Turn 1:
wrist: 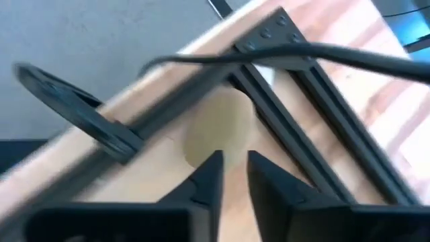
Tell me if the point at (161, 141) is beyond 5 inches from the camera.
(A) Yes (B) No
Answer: (A) Yes
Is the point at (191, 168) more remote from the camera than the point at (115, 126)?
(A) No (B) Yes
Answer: (B) Yes
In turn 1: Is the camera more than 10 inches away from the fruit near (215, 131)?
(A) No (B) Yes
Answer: (A) No
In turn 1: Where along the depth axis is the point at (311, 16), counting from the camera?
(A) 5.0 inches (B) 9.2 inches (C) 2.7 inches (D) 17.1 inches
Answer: (B) 9.2 inches
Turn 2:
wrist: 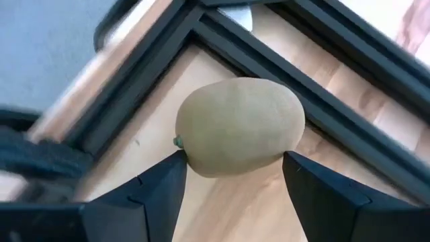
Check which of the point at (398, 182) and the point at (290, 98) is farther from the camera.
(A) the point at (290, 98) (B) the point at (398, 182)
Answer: (B) the point at (398, 182)
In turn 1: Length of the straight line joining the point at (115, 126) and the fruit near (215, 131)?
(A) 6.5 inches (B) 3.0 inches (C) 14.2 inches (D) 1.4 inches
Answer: (B) 3.0 inches
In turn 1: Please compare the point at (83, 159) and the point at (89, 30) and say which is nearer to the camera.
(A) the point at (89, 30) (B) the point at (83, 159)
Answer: (B) the point at (83, 159)
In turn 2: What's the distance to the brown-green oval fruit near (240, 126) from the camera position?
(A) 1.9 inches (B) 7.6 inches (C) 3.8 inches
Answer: (C) 3.8 inches
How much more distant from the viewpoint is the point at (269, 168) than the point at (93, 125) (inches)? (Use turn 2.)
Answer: 0.8 inches
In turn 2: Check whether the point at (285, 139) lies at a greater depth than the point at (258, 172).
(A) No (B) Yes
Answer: (A) No
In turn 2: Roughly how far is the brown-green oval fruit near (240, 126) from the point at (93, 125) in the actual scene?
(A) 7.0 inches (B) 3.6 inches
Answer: (B) 3.6 inches
